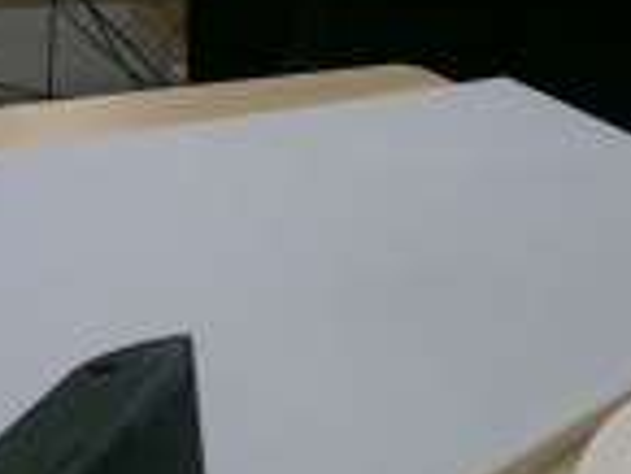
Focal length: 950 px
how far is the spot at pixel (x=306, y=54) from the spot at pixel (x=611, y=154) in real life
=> 92.6cm
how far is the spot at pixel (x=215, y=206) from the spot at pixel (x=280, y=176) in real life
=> 5.2cm
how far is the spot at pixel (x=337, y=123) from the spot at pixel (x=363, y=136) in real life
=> 2.1cm
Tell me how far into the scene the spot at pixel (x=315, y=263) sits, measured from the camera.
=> 41.9cm
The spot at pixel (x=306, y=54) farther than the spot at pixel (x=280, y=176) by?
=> 97.8cm
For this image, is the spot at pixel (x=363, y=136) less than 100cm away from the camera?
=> Yep
